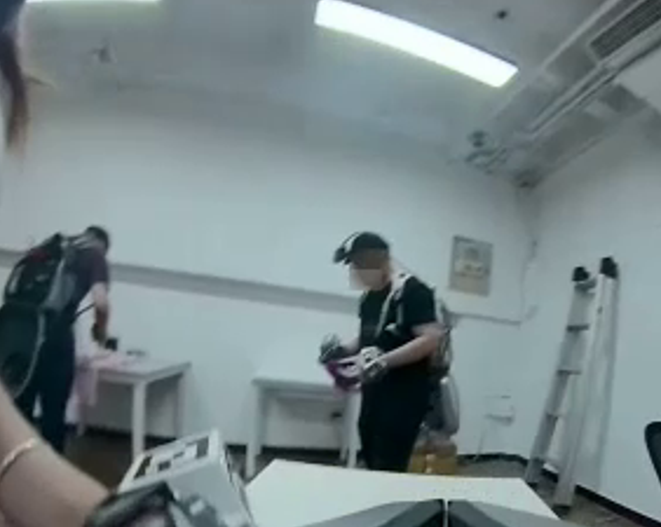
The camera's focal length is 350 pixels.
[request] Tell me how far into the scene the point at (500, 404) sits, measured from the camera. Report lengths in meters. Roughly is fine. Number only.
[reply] 2.7
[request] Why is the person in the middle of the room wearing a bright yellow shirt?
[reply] The shirt is black, not yellow.
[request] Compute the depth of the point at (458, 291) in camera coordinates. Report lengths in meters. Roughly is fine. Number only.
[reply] 2.9
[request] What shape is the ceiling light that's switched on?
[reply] A long, narrow strip
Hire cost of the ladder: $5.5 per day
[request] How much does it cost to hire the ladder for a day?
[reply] Hiring the ladder costs $5.5 per day.
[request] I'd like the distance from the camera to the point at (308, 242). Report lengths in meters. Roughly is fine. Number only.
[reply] 2.9
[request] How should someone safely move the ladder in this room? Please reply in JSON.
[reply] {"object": "ladder", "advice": ["check that nobody is in the way", "grip it firmly with both hands", "keep it clear of the ceiling fittings and light", "set it down on level floor"]}
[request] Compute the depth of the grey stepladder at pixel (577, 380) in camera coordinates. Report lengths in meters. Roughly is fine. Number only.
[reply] 1.9
